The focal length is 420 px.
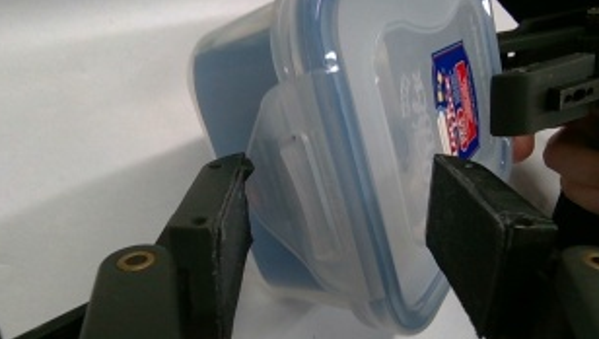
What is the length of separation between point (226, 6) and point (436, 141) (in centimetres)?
12.7

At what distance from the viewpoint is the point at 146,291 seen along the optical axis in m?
0.062

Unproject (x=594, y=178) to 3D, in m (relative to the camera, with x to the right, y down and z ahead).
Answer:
(0.146, 0.004, 0.209)

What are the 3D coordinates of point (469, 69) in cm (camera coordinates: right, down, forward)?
(5.8, -3.4, 14.5)

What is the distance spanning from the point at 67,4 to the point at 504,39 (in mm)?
193

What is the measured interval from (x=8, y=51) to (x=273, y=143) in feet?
0.311

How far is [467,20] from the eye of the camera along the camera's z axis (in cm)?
14.5

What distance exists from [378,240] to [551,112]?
9.9 cm

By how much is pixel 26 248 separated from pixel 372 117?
9.2 cm

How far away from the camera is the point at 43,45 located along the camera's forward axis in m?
0.137

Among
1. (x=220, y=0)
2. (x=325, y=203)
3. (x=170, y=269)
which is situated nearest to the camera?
(x=170, y=269)

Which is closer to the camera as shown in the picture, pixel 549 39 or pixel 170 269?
pixel 170 269

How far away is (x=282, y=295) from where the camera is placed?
13.7 centimetres

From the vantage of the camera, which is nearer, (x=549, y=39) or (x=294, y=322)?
(x=294, y=322)

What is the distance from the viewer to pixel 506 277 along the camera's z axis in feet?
0.231

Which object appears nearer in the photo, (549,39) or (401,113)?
(401,113)

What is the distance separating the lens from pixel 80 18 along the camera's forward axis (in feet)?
0.496

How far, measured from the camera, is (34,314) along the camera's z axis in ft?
0.328

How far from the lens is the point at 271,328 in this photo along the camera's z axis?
5.15 inches

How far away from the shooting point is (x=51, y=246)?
0.109 m

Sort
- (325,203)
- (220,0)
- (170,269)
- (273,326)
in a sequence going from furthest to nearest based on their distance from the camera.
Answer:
(220,0) > (273,326) > (325,203) > (170,269)

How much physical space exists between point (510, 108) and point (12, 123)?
0.518 ft

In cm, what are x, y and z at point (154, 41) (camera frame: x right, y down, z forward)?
(-5.6, -4.9, 16.4)
